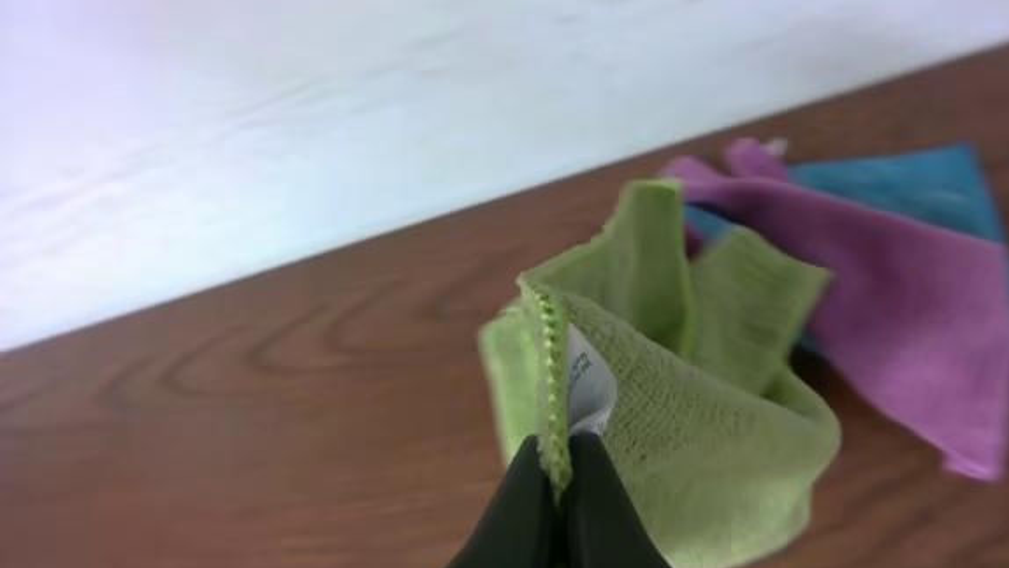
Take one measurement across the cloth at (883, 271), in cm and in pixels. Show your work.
True size ≈ 9.1 cm
Edge pixels: (815, 340), (929, 226)
Apparent size = √((929 − 815)² + (340 − 226)²) = 161 px
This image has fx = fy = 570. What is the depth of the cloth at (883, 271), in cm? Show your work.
Depth = focal length × true size ÷ apparent size = 570 × 9.1 ÷ 161 = 32.2 cm
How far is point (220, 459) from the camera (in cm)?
51.9
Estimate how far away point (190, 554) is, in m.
0.479
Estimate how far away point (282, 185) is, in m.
0.555
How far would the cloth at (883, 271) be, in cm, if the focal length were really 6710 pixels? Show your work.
Depth = focal length × true size ÷ apparent size = 6710 × 9.1 ÷ 161 = 379.3 cm
